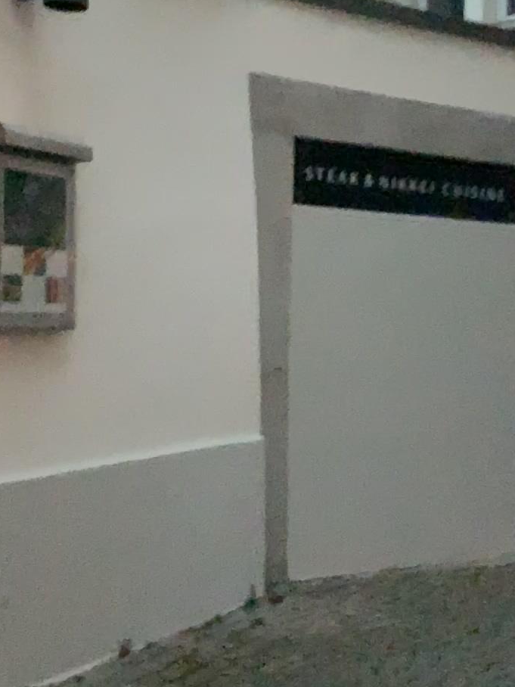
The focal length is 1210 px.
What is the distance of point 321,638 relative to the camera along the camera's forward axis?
14.1 feet

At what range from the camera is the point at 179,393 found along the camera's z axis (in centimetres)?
440

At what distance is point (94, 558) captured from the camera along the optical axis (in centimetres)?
392

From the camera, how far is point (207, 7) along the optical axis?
4594 millimetres

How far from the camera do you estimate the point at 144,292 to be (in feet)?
13.9

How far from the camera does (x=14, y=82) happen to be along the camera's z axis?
3547mm

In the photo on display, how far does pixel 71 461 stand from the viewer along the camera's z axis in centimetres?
381

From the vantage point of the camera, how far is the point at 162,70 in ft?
14.3

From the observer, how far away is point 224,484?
4.66 m

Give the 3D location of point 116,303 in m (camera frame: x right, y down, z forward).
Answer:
(-0.47, -0.14, 4.08)
